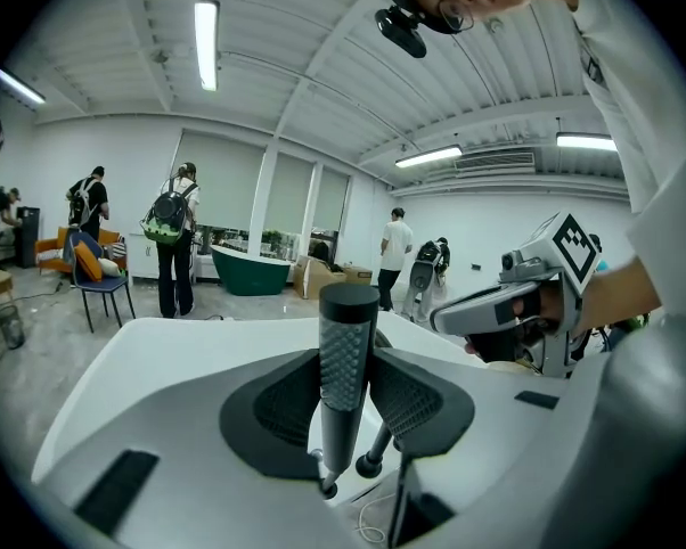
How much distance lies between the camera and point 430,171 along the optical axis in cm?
302.1

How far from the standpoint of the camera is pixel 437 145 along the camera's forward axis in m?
2.146

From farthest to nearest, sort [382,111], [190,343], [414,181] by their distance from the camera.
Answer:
[414,181] > [382,111] > [190,343]

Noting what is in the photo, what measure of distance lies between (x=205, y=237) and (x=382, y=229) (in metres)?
3.799

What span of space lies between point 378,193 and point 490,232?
2586mm

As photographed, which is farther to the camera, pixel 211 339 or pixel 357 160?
pixel 357 160

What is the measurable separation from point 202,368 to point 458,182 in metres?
3.864

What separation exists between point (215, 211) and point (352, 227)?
8.770 feet

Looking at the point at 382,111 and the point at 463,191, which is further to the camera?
the point at 463,191

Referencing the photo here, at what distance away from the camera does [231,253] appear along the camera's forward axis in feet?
7.440

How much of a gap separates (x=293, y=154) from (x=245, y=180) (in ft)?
3.193

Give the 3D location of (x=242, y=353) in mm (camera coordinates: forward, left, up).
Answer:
(656, 436, -348)

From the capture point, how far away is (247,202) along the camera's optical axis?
259.2cm

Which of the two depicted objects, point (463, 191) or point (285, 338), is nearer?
point (285, 338)

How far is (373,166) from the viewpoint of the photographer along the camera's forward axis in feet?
10.966

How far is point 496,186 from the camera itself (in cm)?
224.5

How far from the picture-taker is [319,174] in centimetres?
301.8

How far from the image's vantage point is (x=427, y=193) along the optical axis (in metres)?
3.477

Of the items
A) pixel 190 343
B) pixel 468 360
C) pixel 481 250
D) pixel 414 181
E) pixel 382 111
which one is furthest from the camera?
pixel 414 181

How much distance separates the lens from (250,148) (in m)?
2.333

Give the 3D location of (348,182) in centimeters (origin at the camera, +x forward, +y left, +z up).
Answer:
(349.9, -11.2, 201.4)

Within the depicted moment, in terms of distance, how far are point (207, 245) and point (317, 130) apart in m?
2.673

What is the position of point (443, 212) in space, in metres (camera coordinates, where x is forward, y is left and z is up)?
(3.221, -2.136, 1.302)
